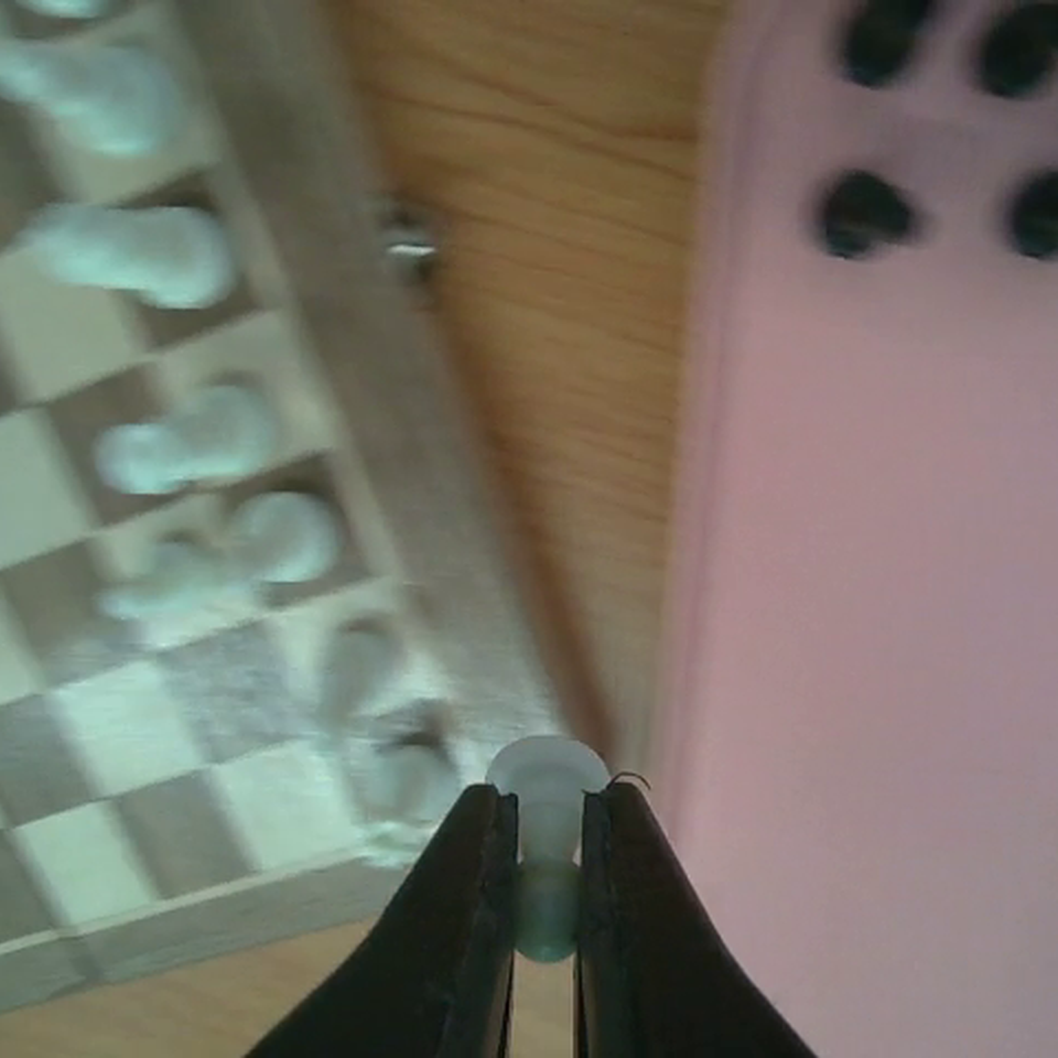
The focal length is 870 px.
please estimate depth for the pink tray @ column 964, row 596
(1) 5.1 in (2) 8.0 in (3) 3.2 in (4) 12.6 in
2
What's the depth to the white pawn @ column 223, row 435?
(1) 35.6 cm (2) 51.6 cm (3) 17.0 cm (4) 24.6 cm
3
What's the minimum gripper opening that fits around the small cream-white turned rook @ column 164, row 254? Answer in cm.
1.4 cm
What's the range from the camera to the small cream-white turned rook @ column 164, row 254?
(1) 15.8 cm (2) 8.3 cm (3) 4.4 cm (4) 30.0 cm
1
